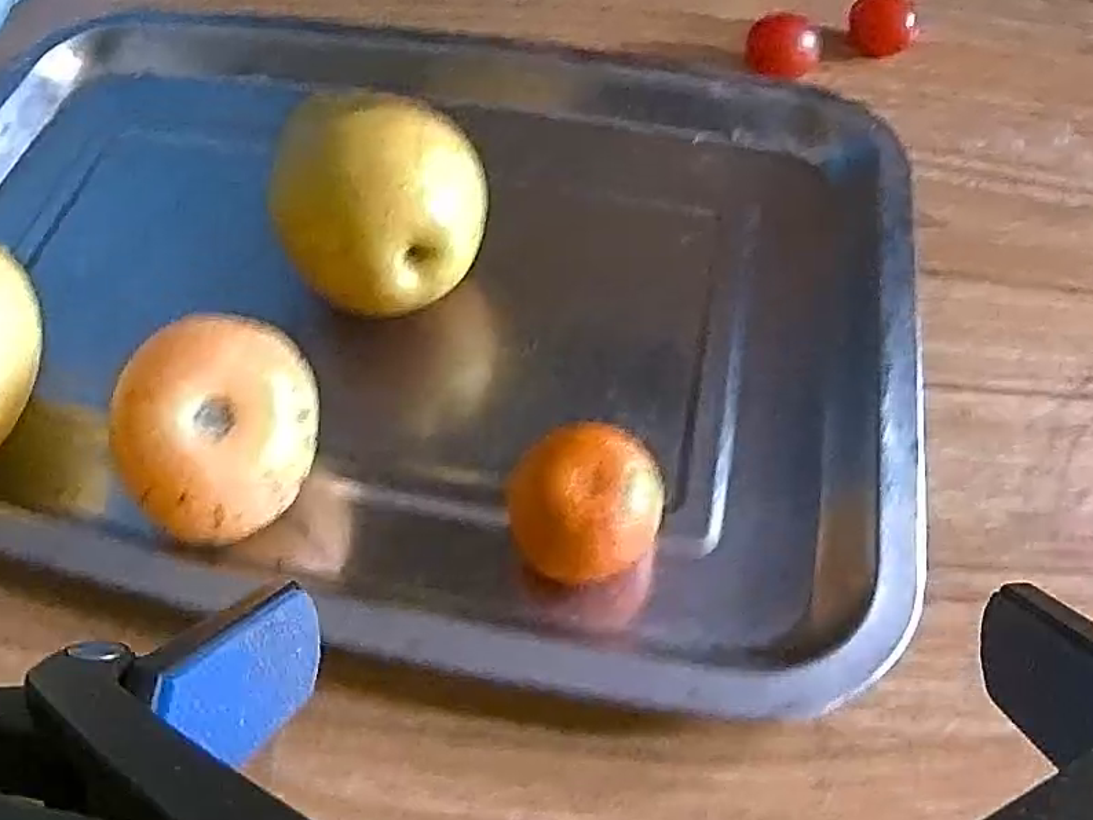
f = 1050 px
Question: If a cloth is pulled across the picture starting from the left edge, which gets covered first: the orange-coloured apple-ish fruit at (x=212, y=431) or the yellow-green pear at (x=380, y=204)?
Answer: The orange-coloured apple-ish fruit.

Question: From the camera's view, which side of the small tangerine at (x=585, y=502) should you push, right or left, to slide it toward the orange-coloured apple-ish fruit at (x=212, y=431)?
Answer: Right.

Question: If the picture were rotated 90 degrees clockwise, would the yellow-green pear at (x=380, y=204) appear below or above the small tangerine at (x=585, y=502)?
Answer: Above.

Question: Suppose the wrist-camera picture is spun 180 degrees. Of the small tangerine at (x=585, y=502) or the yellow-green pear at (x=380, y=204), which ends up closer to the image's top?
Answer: The small tangerine.

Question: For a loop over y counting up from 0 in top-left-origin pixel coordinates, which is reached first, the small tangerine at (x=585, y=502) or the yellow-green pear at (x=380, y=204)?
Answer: The yellow-green pear.

